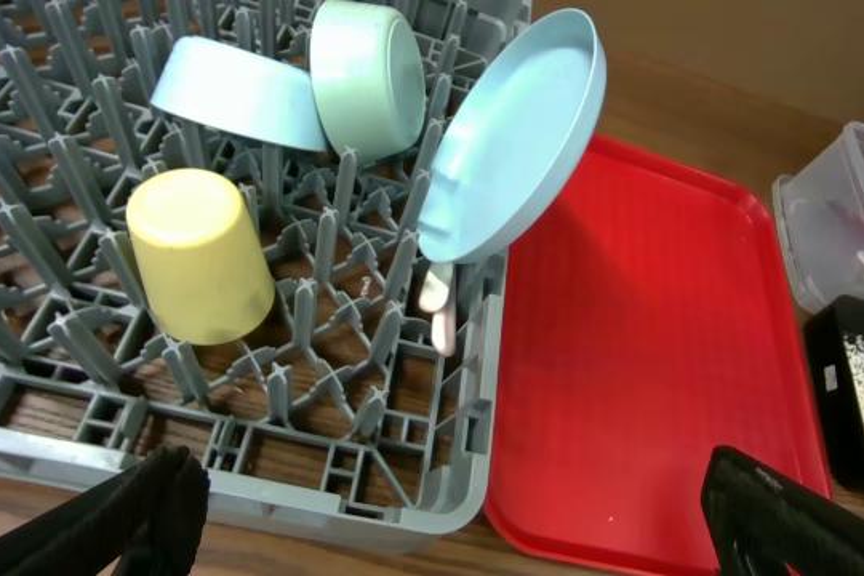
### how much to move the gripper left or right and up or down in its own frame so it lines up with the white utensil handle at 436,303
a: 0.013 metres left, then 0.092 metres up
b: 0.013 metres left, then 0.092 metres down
b

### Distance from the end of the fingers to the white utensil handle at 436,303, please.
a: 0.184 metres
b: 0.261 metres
b

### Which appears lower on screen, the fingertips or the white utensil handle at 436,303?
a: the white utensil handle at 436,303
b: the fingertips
b

